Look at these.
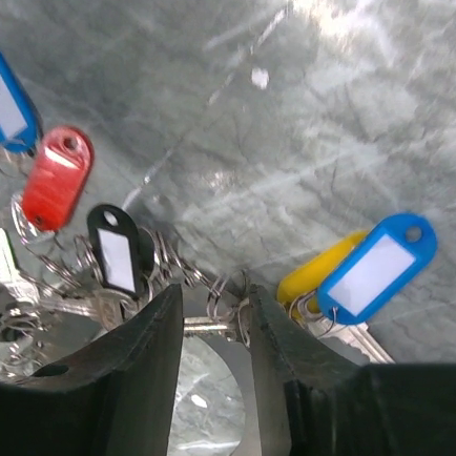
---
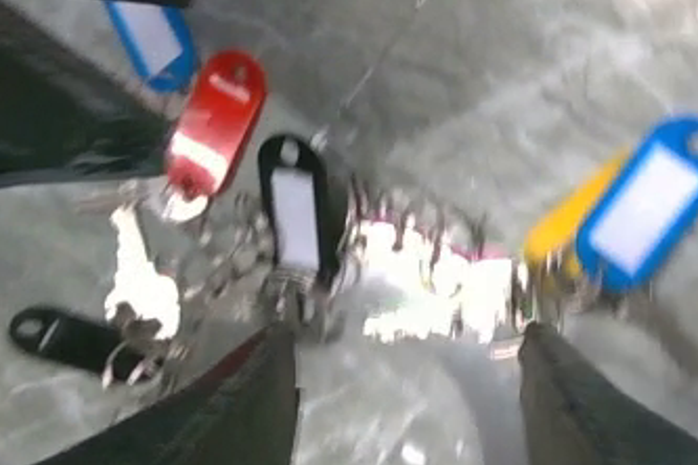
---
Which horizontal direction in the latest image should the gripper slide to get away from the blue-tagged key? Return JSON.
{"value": "left"}

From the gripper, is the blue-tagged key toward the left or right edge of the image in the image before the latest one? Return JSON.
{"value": "left"}

